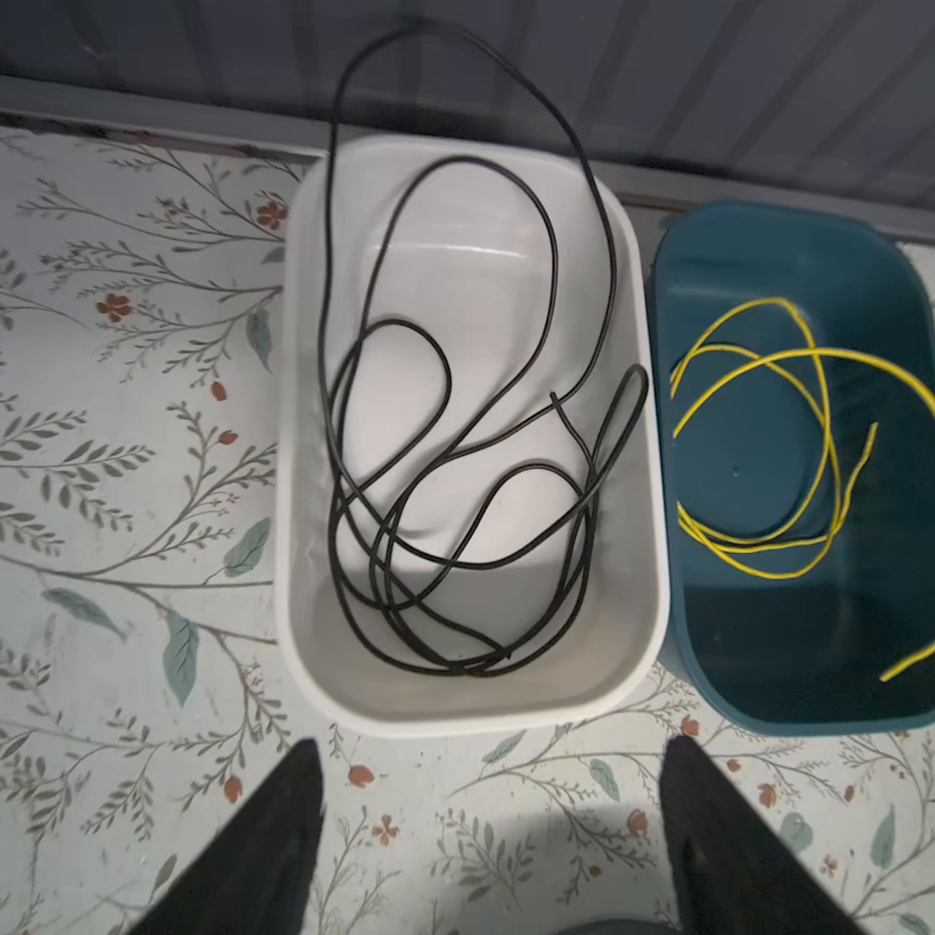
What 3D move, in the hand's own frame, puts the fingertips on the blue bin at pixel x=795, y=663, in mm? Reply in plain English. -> Measured from the fingertips in the gripper frame, the blue bin at pixel x=795, y=663 lies 177 millimetres to the right, 141 millimetres down and 159 millimetres forward.
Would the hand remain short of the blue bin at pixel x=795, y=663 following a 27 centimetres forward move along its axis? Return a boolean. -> false
